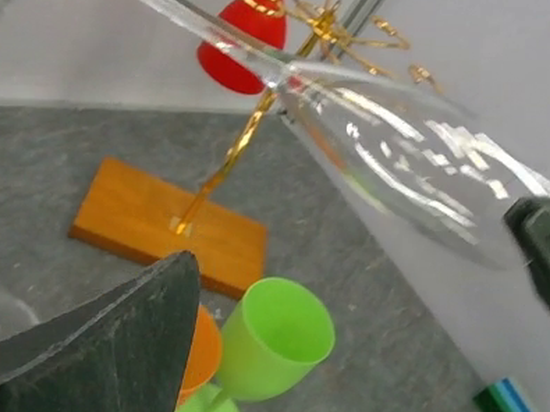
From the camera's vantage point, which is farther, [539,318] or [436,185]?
[539,318]

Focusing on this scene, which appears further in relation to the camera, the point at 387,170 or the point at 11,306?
the point at 11,306

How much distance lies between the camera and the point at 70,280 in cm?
63.0

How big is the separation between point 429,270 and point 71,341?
34.39 inches

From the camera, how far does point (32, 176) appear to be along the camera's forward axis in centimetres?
69.8

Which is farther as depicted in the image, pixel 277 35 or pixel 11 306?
pixel 277 35

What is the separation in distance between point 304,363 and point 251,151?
1.692ft

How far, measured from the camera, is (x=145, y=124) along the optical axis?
2.811ft

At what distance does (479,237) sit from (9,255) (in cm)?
50.6

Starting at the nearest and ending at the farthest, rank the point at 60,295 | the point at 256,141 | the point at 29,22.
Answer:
the point at 60,295, the point at 29,22, the point at 256,141

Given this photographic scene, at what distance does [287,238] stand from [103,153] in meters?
0.26

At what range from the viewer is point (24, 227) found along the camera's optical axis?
647 millimetres

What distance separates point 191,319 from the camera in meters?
0.15

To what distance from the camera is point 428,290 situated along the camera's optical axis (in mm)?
927

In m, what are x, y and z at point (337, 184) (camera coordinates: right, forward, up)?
(0.107, 1.007, 0.036)

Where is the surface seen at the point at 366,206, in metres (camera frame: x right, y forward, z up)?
(0.156, 1.005, -0.001)

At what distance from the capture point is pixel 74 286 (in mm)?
627

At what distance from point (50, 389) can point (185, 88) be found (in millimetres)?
859

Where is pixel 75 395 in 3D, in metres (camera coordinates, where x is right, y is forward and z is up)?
(-0.029, 0.096, -0.028)

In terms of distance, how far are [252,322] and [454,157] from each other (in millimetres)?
334

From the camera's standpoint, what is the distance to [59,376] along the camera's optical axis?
9.1cm

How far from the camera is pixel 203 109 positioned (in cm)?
95.2

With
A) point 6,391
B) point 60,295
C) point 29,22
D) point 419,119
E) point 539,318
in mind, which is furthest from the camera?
point 539,318
